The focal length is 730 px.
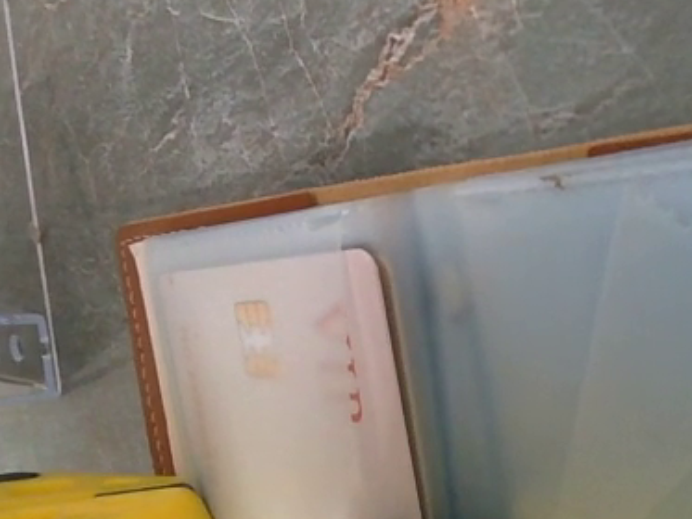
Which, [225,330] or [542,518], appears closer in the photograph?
[542,518]

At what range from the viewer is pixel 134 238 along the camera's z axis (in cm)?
13.5

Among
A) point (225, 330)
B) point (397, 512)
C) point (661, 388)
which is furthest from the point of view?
point (225, 330)

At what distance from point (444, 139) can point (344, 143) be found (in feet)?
0.059

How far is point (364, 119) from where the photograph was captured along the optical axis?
10.1cm

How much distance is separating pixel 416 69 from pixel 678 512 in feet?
0.198

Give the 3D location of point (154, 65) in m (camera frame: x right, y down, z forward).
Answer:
(-0.034, -0.035, 0.136)

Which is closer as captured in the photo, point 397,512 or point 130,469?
point 397,512

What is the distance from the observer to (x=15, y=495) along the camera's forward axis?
0.429ft

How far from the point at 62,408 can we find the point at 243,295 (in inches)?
4.27

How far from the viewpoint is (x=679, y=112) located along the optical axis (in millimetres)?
70

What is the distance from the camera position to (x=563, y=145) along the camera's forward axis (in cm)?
7.9

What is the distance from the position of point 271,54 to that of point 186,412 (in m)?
0.061

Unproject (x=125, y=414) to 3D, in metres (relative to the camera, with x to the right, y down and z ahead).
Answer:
(-0.050, 0.035, 0.168)

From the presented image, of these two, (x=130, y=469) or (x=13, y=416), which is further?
(x=13, y=416)

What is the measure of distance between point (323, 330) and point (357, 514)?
1.01 inches

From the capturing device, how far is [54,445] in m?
0.202

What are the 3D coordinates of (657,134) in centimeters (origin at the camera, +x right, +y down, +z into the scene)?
(3.1, -1.3, 7.1)

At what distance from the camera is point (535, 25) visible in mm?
80

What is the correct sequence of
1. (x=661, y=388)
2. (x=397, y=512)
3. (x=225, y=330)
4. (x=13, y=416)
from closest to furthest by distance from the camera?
1. (x=661, y=388)
2. (x=397, y=512)
3. (x=225, y=330)
4. (x=13, y=416)

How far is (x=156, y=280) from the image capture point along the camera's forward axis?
127 mm

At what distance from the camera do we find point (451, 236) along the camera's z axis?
86 millimetres

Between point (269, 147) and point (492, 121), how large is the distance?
42 mm
